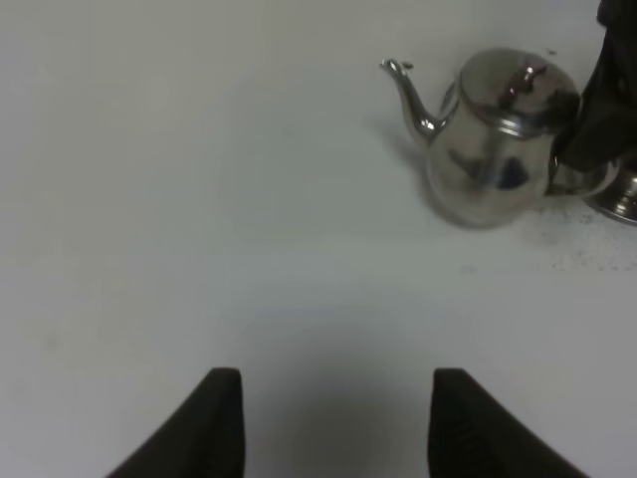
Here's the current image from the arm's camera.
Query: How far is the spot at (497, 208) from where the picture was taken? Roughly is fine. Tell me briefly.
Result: About 41cm.
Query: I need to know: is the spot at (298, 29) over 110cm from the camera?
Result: no
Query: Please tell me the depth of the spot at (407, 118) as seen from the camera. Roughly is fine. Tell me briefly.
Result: Approximately 43cm.
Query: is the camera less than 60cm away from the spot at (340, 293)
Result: yes
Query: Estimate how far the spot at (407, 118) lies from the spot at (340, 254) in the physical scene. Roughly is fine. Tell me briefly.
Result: About 11cm.
